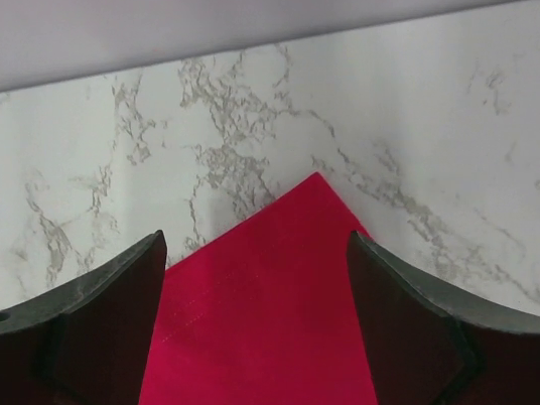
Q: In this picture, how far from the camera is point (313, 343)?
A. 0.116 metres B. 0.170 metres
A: B
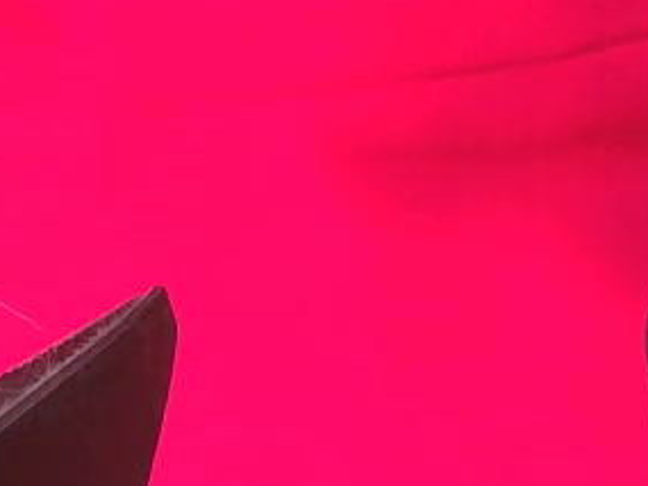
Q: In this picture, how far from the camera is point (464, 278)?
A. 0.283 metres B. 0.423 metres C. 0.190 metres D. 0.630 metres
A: C
